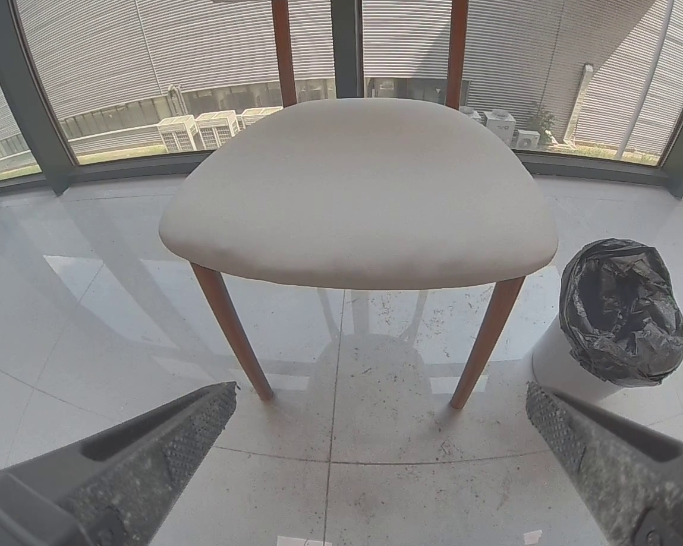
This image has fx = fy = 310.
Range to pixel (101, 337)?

Around 687 millimeters.

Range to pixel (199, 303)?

Around 750 millimeters.

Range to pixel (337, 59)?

Around 729 millimeters.

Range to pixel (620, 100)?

Around 795 millimeters.

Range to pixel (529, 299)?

Around 686 millimeters.

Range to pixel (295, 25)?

Around 743 millimeters.

